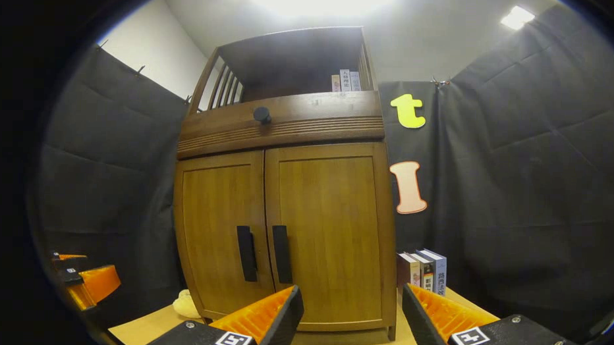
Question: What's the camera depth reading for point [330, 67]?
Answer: roughly 83.6 cm

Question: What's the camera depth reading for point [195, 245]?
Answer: roughly 46.4 cm

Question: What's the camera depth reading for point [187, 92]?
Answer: roughly 215.4 cm

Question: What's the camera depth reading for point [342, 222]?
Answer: roughly 42.5 cm

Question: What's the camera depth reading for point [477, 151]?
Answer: roughly 72.7 cm

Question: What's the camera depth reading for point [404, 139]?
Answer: roughly 112.3 cm

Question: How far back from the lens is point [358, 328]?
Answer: roughly 37.2 cm

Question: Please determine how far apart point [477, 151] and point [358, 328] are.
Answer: roughly 93.7 cm

